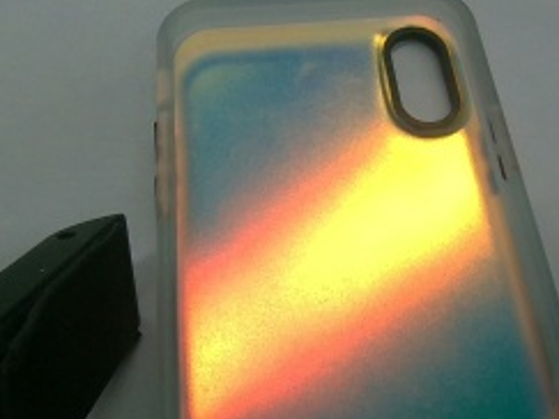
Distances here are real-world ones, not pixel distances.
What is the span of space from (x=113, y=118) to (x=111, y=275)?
52mm

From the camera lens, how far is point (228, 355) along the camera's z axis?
96 millimetres

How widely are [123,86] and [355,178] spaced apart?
0.060 metres

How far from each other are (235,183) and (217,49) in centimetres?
3.8

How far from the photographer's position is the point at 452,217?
107mm

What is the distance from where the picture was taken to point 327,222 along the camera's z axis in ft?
0.352

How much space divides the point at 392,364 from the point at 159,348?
0.148 feet

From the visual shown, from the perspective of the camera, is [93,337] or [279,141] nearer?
[93,337]

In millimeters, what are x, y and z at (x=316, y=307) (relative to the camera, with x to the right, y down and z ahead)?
(8, 20, 99)

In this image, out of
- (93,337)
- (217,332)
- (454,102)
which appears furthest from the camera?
(454,102)

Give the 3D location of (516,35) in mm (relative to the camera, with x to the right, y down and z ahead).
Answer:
(63, -46, 130)

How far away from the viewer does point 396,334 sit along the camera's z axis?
0.318 ft

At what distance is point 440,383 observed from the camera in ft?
0.304

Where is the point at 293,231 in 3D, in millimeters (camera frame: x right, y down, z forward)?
(3, 5, 107)

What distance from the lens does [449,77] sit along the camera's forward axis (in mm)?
123

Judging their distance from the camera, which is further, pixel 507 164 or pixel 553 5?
pixel 553 5

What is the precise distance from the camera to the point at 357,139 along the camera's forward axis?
116mm

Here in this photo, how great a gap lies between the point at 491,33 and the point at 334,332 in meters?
0.091

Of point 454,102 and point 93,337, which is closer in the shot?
point 93,337

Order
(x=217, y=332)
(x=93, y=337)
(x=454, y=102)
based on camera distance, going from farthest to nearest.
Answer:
(x=454, y=102), (x=217, y=332), (x=93, y=337)

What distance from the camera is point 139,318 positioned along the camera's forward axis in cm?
9.6

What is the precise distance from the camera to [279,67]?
0.410 feet
